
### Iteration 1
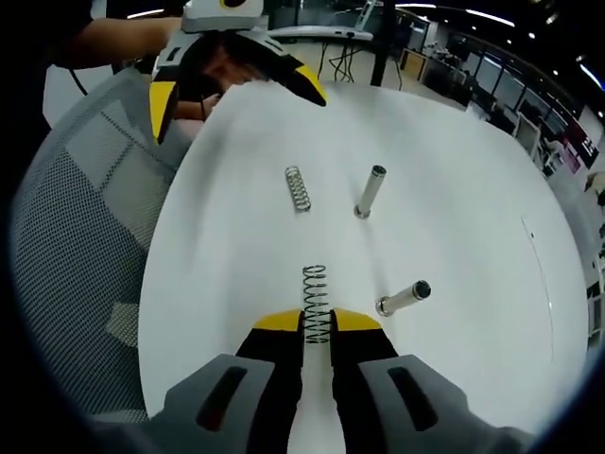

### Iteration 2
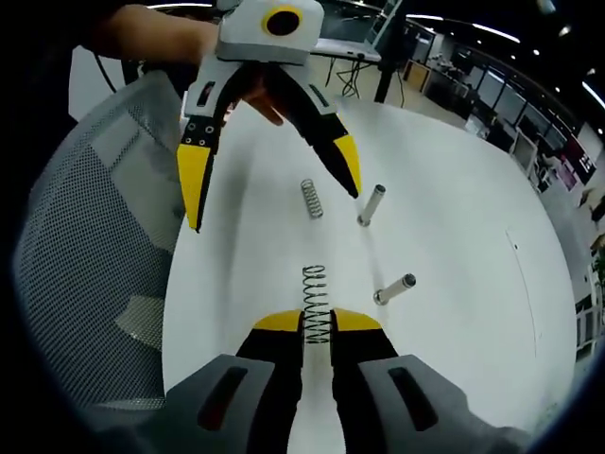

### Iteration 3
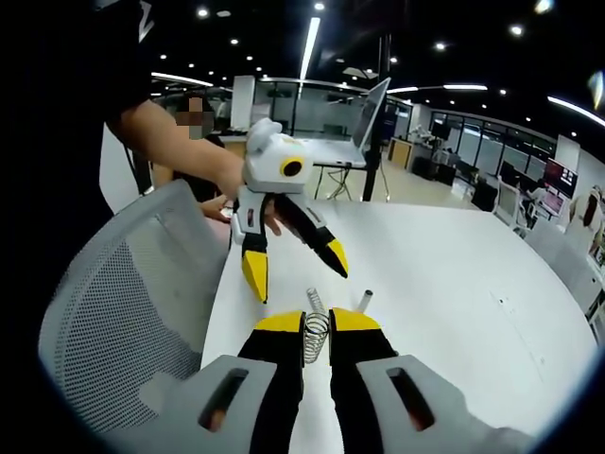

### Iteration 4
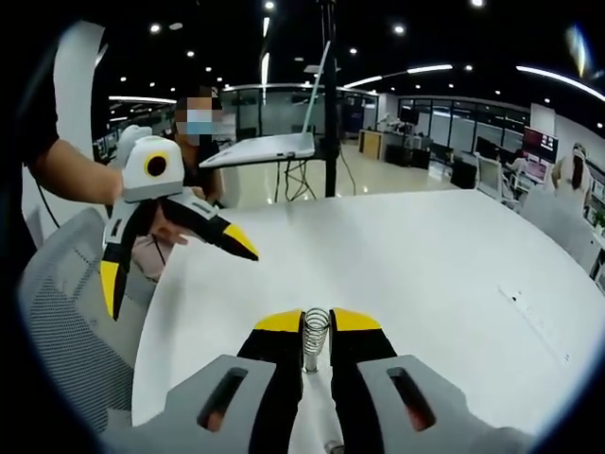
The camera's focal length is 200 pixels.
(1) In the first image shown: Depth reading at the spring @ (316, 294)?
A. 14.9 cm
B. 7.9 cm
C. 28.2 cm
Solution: A.
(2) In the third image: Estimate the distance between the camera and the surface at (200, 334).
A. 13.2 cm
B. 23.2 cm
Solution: B.
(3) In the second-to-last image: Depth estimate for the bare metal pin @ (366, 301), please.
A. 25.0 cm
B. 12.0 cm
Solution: A.
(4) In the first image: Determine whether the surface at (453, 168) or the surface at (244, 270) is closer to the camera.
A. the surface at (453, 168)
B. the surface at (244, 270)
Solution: B.
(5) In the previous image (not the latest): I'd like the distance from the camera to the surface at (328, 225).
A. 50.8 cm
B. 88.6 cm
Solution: A.
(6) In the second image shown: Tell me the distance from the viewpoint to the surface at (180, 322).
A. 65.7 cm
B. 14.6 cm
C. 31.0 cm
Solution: B.
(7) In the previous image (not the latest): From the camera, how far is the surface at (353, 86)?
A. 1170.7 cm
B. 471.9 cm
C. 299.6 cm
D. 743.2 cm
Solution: B.
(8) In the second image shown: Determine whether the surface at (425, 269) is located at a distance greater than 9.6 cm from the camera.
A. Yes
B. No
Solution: A.
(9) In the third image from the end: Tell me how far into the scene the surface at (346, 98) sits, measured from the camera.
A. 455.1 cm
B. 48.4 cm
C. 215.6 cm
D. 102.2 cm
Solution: B.
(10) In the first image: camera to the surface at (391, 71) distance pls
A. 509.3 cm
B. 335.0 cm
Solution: B.
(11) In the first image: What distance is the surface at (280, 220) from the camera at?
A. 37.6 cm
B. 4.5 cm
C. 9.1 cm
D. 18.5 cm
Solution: D.
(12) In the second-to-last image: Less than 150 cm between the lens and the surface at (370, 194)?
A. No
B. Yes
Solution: B.
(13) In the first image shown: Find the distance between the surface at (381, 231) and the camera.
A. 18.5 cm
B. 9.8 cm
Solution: A.
